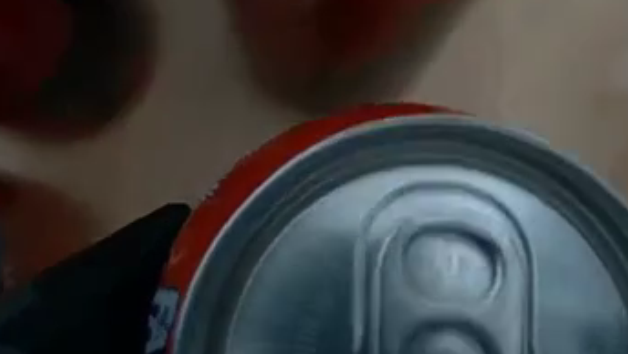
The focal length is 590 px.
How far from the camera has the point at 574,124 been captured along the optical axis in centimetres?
33.9

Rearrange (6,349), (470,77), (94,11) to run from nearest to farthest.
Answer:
(6,349) → (94,11) → (470,77)

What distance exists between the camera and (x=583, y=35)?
1.134ft

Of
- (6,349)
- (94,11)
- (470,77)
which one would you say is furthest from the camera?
(470,77)

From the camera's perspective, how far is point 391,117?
7.4 cm

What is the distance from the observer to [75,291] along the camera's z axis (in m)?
0.07

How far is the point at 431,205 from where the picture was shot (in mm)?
72

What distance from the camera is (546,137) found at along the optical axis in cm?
33.7

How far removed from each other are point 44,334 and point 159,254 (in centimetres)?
2.7

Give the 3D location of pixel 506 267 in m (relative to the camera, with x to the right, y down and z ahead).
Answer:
(0.023, 0.011, 0.072)

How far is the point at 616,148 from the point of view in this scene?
0.34m

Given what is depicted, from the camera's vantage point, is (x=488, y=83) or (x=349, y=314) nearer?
(x=349, y=314)

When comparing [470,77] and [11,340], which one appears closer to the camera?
[11,340]

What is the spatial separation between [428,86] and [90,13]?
232mm

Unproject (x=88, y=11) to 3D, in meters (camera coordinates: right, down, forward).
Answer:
(-0.053, -0.039, 0.137)

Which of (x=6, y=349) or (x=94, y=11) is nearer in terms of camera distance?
(x=6, y=349)

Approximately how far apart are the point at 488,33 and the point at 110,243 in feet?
1.00

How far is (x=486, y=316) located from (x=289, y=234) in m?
0.03

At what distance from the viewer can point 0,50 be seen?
110 mm

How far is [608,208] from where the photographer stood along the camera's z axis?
0.07 m

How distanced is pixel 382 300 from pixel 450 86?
28.5 cm

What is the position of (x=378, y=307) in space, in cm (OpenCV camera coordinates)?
(0.8, 1.5, 7.0)
